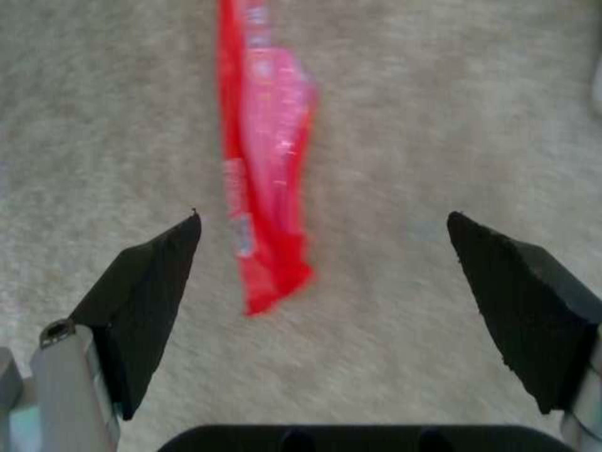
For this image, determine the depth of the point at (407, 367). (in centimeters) Approximately 17.3 cm.
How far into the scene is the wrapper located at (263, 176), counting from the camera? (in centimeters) 19.0 cm.
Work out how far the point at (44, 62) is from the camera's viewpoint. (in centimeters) 22.4 cm from the camera.
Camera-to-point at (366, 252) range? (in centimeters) It's 17.7 cm away.
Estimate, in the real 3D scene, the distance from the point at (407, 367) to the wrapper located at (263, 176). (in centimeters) It comes to 12.1 cm.
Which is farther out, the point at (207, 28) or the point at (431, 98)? That would be the point at (207, 28).
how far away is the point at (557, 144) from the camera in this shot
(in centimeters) The camera is 17.0 cm from the point at (557, 144).
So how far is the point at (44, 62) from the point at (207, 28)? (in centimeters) Just about 12.6 cm.
